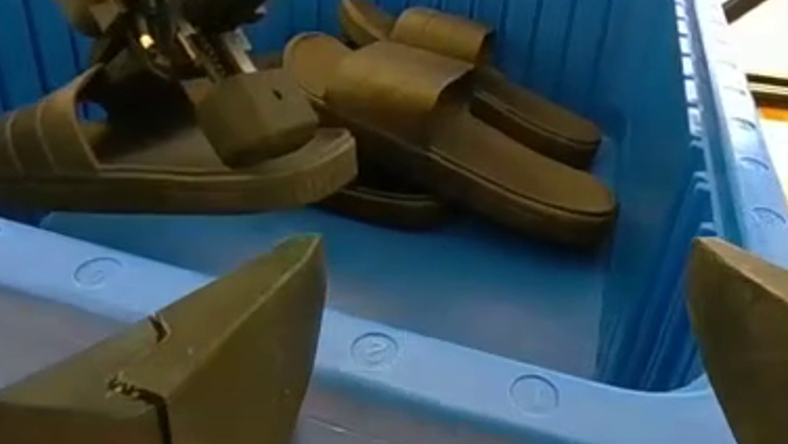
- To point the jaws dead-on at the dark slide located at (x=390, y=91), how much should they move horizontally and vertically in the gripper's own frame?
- Left: 0.050m; down: 0.065m
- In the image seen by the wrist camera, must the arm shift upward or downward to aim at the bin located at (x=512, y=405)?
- Down
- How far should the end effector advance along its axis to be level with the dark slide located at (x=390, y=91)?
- 0.357m
